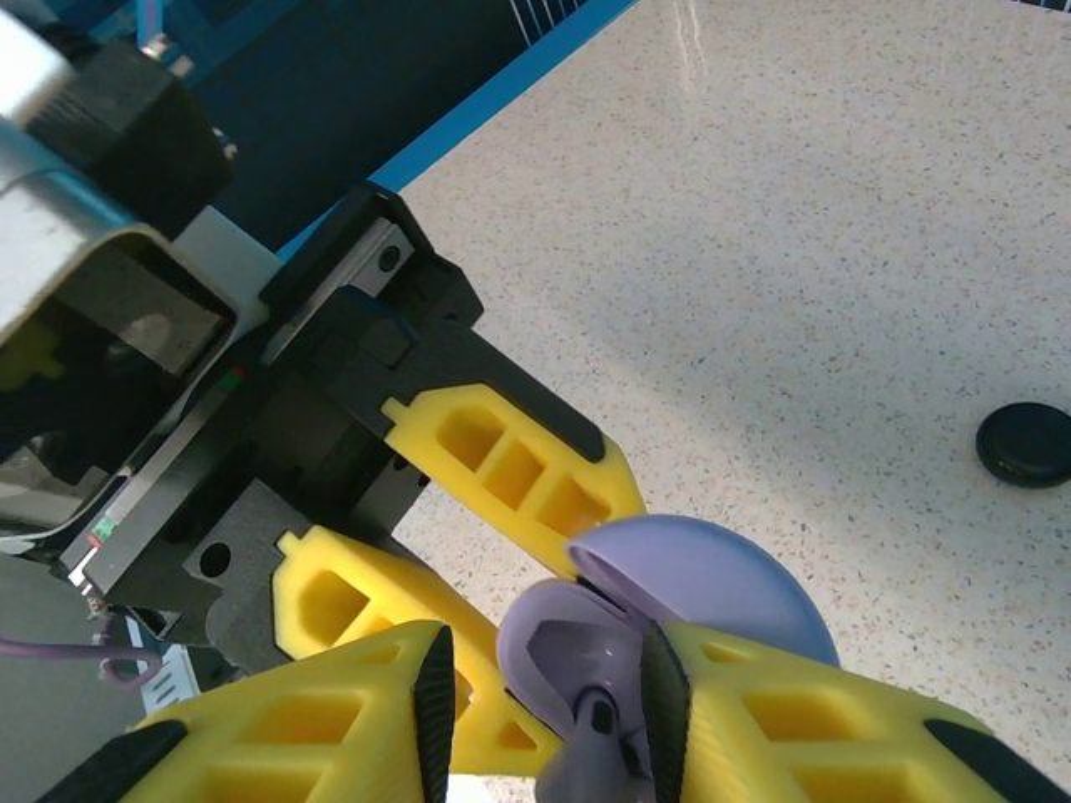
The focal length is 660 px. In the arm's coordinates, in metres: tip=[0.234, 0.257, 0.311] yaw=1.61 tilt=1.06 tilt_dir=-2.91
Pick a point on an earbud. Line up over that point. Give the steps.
Earbud: at (601, 743)
Going straight down, the gripper lands at: (569, 665)
Offset right in the image: about 0.005 m
Offset up in the image: about -0.011 m
Image right, in the arm's axes = (cos(yaw), sin(yaw)) = (cos(1.61), sin(1.61)) = (-0.039, 0.999)
Image up, in the arm's axes = (-sin(yaw), cos(yaw)) = (-0.999, -0.039)
Move = offset right * image right + offset up * image up = 0.005 * (-0.039, 0.999) + (-0.011) * (-0.999, -0.039) = (0.011, 0.005) m
Target = tip + move = (0.234, 0.257) + (0.011, 0.005) = (0.245, 0.262) m
Length of the move = sqrt(0.011^2 + 0.005^2) = 0.012 m
Lined up before the move (within 0.02 m)? 0.012 < 0.02, so yes
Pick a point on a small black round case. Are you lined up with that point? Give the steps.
Small black round case: at (1024, 442)
Going straight down, the gripper lands at: (569, 665)
Offset right in the image: about 0.177 m
Offset up in the image: about 0.150 m
Image right, in the arm's axes = (cos(yaw), sin(yaw)) = (cos(1.61), sin(1.61)) = (-0.039, 0.999)
Image up, in the arm's axes = (-sin(yaw), cos(yaw)) = (-0.999, -0.039)
Move = offset right * image right + offset up * image up = 0.177 * (-0.039, 0.999) + 0.150 * (-0.999, -0.039) = (-0.157, 0.171) m
Target = tip + move = (0.234, 0.257) + (-0.157, 0.171) = (0.077, 0.428) m
Length of the move = sqrt((-0.157)^2 + 0.171^2) = 0.232 m
Lined up (within 0.02 m)? 0.232 >= 0.02, so no
